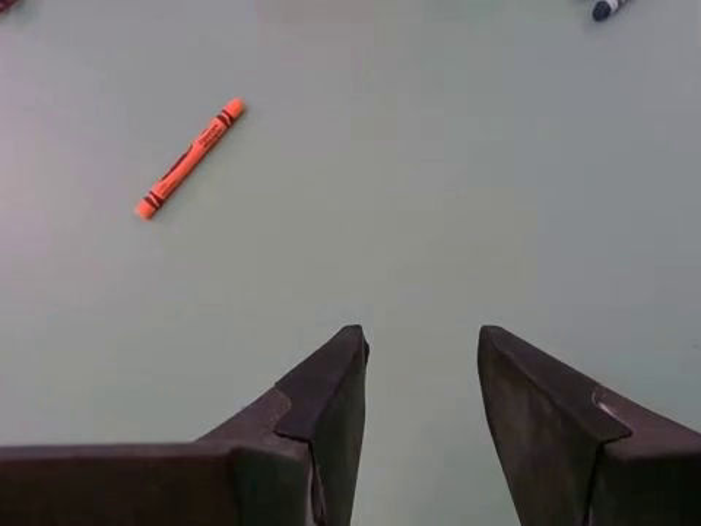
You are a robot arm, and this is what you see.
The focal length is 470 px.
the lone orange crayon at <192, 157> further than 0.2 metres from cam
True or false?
True
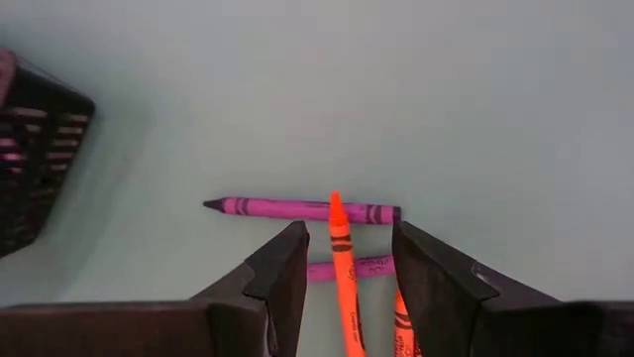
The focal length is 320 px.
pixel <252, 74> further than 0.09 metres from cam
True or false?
True
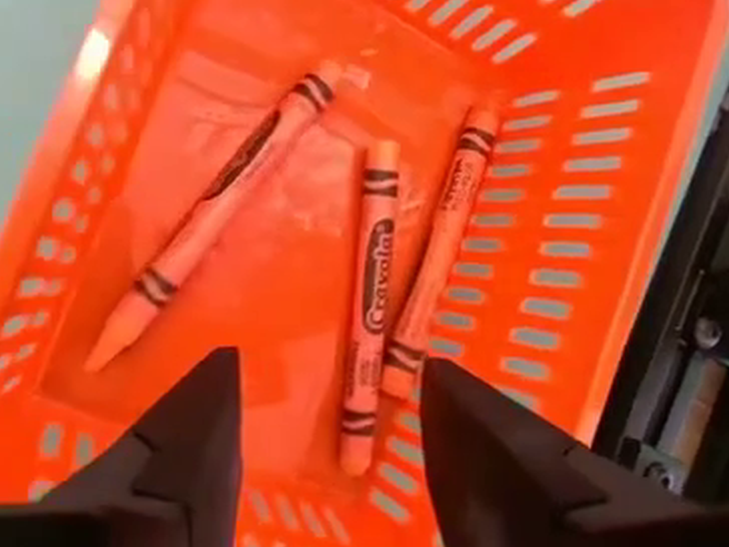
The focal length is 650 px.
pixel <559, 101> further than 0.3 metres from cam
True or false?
False
